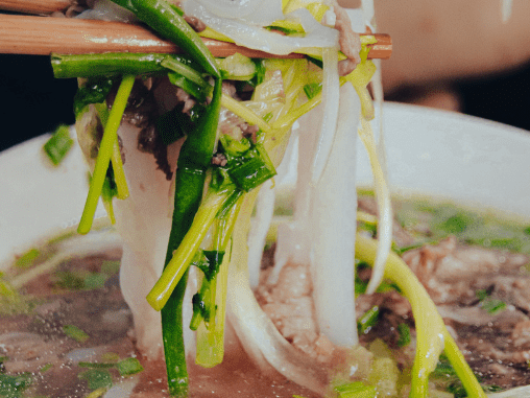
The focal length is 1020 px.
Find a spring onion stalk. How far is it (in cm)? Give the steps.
Location: (179, 226)
Edges: (170, 395), (217, 78)
Size in the image = √((217 − 170)² + (395 − 78)²) = 320 px
Real size ≈ 6.7 cm
Distance = focal length × real size ÷ size in the image = 1020 × 6.7 ÷ 320 = 21.4 cm
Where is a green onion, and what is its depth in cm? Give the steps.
Location: (107, 158)
Edges: (89, 231), (128, 76)
Size in the image = √((128 − 89)² + (231 − 76)²) = 160 px
Real size ≈ 3.3 cm
Distance = focal length × real size ÷ size in the image = 1020 × 3.3 ÷ 160 = 21.0 cm
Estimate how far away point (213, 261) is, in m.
0.216
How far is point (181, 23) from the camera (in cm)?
20.3
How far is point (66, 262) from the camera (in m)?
0.290
